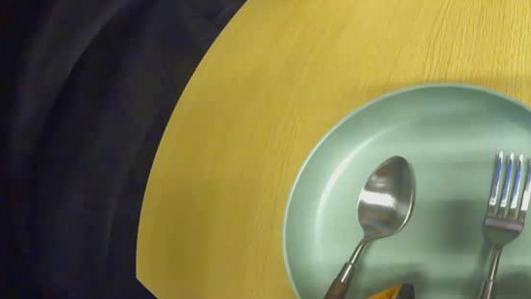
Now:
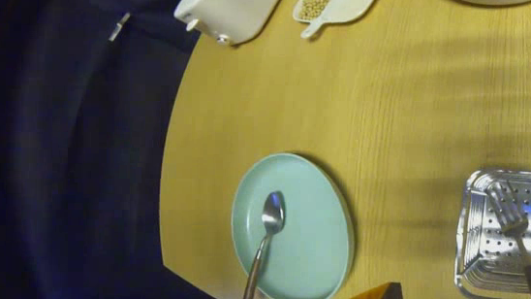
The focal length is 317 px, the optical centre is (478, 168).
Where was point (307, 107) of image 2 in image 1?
[461, 44]
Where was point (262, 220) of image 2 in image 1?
[358, 204]
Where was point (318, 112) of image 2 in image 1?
[483, 50]
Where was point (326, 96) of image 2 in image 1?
[493, 34]
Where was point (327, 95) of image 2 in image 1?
[495, 33]
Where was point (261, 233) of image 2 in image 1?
[350, 228]
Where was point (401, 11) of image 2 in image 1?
out of view
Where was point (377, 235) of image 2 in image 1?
out of view
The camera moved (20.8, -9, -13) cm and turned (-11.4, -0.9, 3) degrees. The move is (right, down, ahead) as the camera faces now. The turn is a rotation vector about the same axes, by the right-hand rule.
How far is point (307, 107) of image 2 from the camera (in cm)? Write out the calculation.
Same point in image 1: (461, 44)
Lens distortion: too large to triangulate
Depth by eye ~ 37.5 cm
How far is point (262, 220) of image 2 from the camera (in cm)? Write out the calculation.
Same point in image 1: (358, 204)
Lens distortion: too large to triangulate
Depth by eye ~ 35.2 cm
